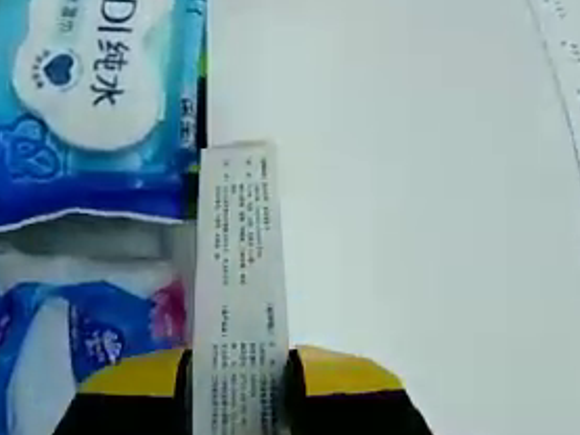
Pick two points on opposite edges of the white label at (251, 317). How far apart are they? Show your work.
Real span ≈ 2.6 cm
Edge pixels: (195, 317), (285, 317)
Span in pixels = 285 − 195 = 90 px
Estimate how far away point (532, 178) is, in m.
0.241
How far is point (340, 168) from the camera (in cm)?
23.1
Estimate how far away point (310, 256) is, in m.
0.218
